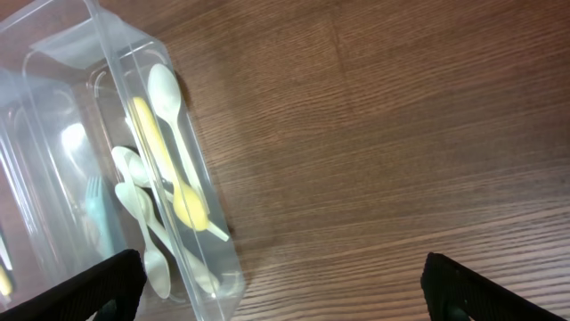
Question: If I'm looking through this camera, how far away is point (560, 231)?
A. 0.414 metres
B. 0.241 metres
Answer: B

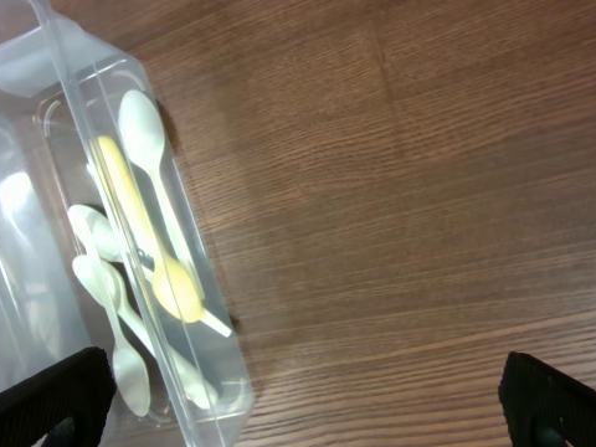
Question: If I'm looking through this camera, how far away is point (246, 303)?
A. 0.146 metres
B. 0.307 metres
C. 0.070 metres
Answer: B

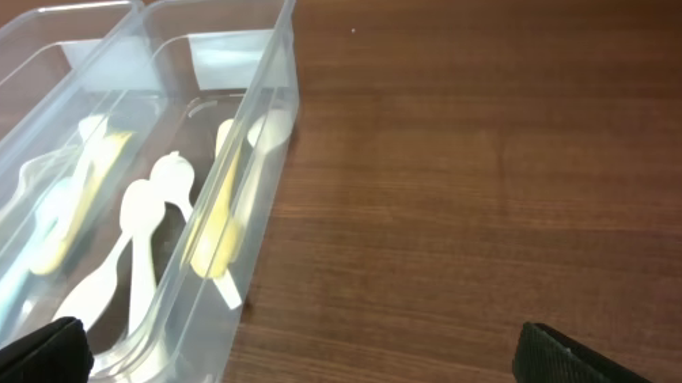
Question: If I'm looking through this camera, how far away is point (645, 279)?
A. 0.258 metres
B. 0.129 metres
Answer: A

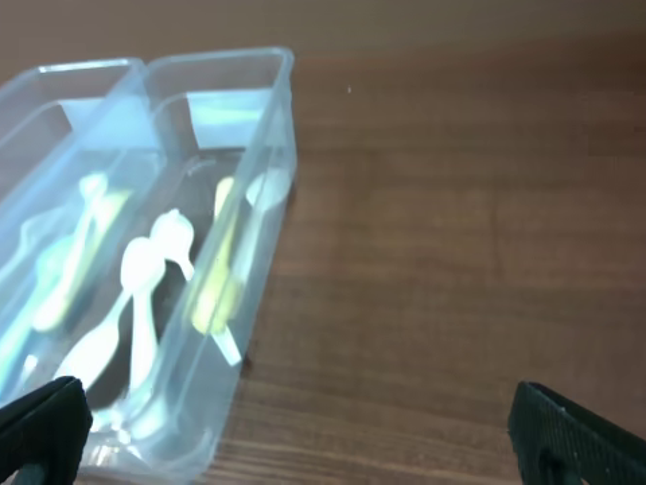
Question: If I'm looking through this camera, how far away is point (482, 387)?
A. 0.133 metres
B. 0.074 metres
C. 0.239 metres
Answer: C

